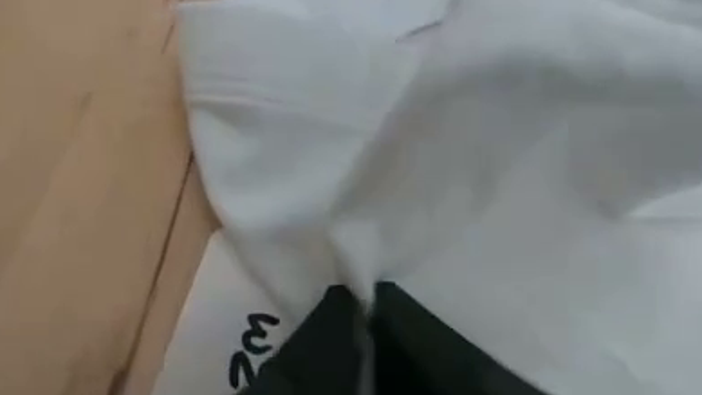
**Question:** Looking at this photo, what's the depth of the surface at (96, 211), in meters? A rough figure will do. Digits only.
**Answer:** 0.10

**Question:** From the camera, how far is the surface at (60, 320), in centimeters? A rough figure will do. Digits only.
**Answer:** 9

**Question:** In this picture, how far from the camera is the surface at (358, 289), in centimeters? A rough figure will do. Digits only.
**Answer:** 11

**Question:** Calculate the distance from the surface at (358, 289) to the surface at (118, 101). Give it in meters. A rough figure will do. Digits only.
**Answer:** 0.06

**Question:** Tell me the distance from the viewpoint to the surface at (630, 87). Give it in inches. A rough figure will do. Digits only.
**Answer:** 6

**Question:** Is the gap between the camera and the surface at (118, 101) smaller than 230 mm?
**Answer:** yes

